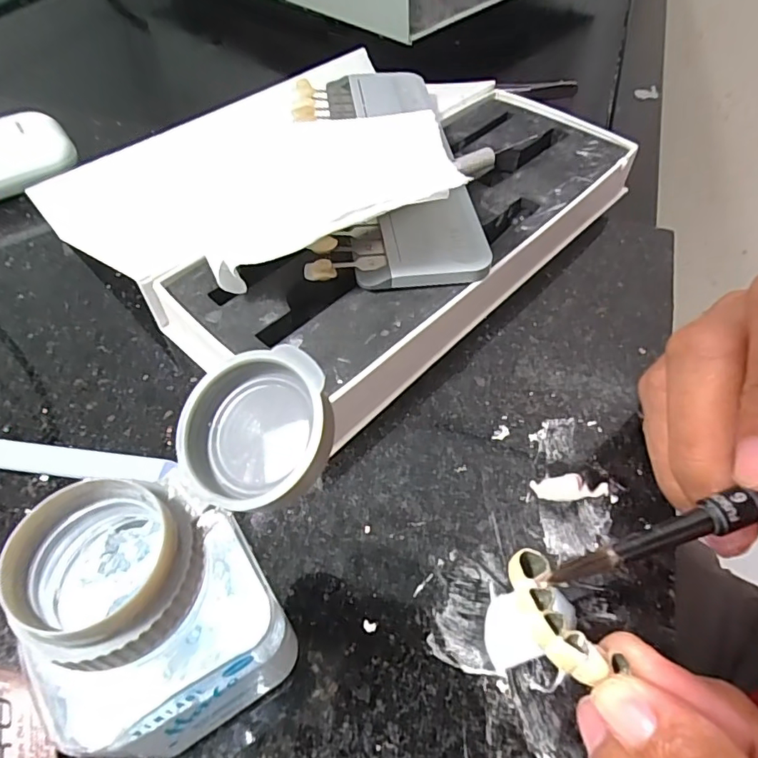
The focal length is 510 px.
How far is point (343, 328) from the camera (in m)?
0.210
